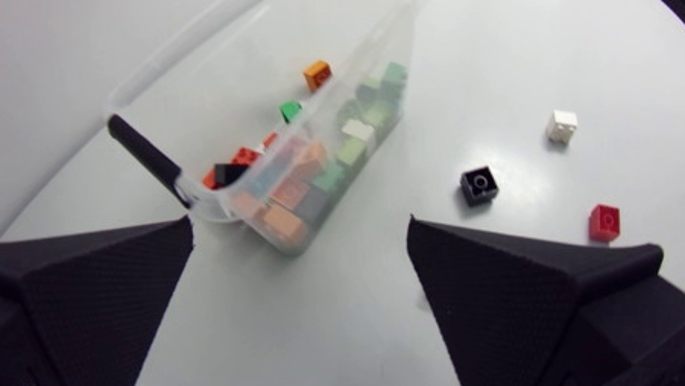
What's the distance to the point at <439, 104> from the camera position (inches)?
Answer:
about 16.3 in
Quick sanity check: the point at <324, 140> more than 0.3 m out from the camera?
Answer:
nope
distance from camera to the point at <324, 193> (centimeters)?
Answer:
about 31.4 cm
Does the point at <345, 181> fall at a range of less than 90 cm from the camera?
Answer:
yep
